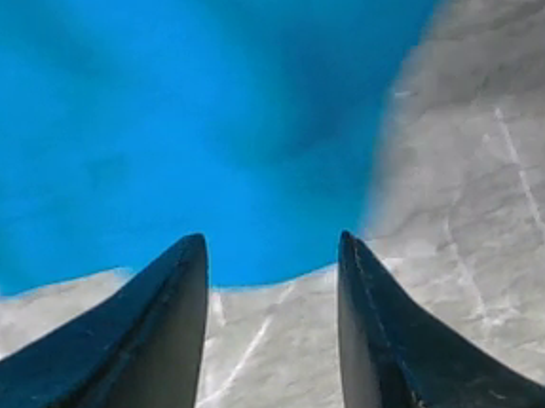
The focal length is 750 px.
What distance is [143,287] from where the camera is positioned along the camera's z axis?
0.381ft

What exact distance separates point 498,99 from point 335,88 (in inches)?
1.48

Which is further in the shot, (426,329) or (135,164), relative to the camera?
(135,164)

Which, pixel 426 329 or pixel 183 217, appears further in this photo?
pixel 183 217

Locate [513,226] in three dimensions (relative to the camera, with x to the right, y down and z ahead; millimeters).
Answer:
(62, 6, 189)

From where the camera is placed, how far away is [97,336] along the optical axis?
0.095 meters

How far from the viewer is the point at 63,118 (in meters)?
0.190

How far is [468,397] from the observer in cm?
7.3

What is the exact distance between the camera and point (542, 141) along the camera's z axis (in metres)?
0.174

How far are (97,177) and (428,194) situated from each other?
8.6cm

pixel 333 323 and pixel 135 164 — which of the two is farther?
pixel 333 323

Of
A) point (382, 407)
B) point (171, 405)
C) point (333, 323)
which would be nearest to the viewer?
point (382, 407)

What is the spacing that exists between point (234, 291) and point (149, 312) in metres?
0.113

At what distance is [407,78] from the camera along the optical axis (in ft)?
0.557

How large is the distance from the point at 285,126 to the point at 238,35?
26 mm

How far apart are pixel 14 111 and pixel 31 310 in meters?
0.071

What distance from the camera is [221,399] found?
0.245m

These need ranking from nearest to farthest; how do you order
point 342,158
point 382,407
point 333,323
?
point 382,407 < point 342,158 < point 333,323

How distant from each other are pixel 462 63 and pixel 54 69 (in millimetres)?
97

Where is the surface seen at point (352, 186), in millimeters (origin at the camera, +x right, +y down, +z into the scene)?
(20, -4, 189)

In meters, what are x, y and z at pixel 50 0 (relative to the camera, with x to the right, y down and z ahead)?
(-0.051, -0.047, 0.172)

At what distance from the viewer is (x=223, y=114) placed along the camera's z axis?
0.599 ft

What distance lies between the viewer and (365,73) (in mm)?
171
